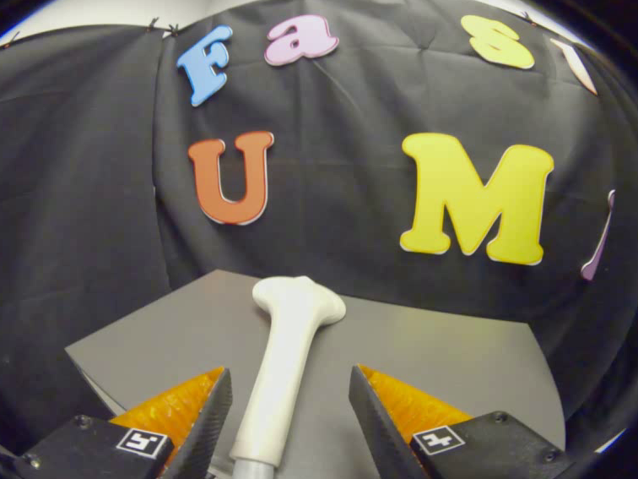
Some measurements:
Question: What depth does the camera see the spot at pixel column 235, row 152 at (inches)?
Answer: Approximately 28.9 inches.

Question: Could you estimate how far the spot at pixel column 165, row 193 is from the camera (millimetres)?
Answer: The spot at pixel column 165, row 193 sits about 801 millimetres away.

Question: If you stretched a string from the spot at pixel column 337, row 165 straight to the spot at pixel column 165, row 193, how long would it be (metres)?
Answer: That's roughly 0.575 metres.

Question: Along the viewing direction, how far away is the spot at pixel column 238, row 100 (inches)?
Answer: The camera is 27.1 inches from the spot at pixel column 238, row 100.

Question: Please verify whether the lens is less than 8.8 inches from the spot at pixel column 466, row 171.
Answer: no

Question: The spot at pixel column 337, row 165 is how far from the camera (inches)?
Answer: I'd estimate 25.8 inches.

